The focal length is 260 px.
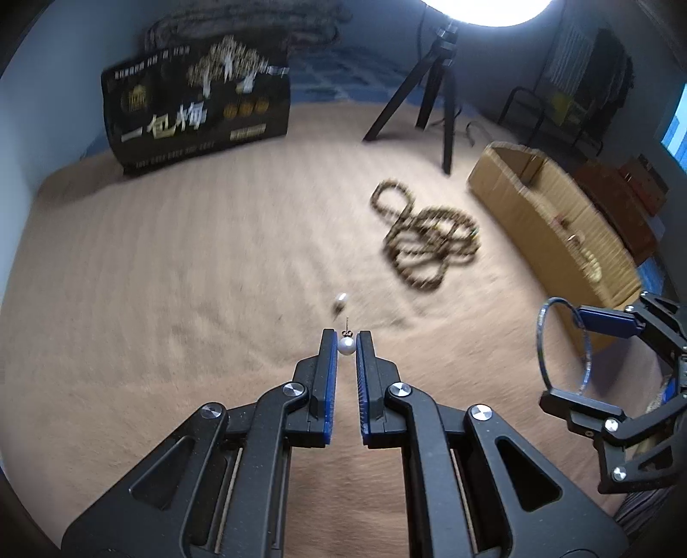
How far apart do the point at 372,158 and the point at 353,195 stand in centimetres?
8.2

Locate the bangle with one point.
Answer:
[539,344]

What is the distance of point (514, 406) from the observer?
0.153m

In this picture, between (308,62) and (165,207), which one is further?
(308,62)

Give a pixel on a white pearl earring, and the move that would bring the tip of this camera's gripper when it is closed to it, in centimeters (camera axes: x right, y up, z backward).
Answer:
(346,346), offset (0.1, 0.0, 1.1)

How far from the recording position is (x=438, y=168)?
0.318 m

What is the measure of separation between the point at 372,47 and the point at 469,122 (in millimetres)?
1213

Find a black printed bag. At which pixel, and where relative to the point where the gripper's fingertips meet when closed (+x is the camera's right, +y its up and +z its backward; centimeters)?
(198, 107), offset (-17.0, 22.4, -9.8)

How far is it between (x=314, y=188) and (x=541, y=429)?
308mm

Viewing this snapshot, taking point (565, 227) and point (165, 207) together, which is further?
point (565, 227)

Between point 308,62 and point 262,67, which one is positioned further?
point 308,62

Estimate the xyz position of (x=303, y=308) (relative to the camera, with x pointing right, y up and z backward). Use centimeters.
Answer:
(-2.9, -2.7, -18.3)

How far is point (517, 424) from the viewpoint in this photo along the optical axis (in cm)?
14.5

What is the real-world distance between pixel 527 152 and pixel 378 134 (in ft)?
0.733

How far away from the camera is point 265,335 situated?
0.552 feet

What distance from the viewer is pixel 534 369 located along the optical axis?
6.75 inches

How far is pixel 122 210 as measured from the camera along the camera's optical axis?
211 mm

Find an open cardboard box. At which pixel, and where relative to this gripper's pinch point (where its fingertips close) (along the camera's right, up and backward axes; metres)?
(507,189), offset (0.170, 0.120, -0.098)

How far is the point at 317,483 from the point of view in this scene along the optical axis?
118 millimetres

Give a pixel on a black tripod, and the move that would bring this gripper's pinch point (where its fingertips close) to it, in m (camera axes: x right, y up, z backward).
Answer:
(448, 107), offset (0.132, 0.242, -0.139)

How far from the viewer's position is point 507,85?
138.2 centimetres

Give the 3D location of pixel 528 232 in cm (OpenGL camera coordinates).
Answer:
(18.7, 3.9, -22.0)
